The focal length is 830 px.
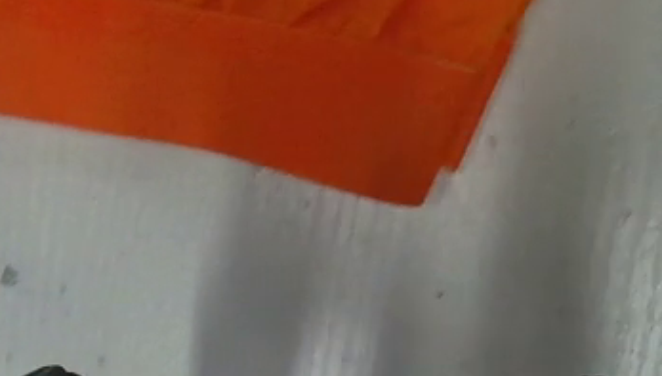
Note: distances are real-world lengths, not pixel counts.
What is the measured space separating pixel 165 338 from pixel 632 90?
0.122 meters

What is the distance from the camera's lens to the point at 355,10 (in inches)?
7.32

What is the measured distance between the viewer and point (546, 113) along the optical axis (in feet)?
0.606

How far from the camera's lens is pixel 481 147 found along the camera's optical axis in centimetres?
18.7

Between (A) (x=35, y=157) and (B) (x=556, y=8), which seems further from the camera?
(A) (x=35, y=157)

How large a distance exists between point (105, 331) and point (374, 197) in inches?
2.93

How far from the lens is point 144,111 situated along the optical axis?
0.644 feet

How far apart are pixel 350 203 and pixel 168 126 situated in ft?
0.150

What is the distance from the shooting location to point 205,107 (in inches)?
7.60

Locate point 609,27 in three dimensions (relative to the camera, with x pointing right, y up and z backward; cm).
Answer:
(6.0, 3.4, -18.3)

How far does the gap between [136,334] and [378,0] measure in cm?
9.7

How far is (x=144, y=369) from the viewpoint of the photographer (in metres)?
0.201

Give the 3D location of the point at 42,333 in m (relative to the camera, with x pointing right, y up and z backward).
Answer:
(-0.072, -0.036, -0.205)

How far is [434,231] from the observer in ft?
0.620

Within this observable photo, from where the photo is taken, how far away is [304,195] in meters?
0.194

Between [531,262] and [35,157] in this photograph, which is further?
[35,157]

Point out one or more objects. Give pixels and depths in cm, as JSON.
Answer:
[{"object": "orange hem", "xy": [159, 60], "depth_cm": 19.1}]
